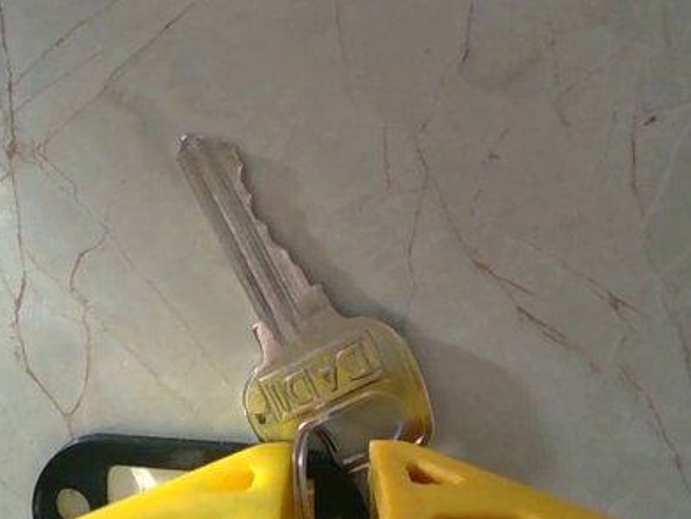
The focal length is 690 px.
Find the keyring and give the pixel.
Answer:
[301, 502]

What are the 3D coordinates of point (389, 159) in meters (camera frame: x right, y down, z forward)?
(0.006, -0.014, 0.096)

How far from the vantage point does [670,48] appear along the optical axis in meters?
0.092

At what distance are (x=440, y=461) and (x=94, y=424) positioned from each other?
0.168 ft

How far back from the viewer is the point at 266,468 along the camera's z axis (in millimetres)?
83

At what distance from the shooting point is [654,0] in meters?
0.092

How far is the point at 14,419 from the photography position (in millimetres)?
102

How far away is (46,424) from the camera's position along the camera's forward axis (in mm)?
102

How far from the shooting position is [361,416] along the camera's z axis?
0.097 meters

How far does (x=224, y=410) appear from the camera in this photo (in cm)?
10.0

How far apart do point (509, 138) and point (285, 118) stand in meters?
0.031

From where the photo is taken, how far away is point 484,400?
97mm

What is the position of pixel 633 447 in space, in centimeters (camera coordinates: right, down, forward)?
(3.9, 2.5, 9.5)

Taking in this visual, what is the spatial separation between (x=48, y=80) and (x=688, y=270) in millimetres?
94

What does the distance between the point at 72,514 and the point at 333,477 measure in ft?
0.128
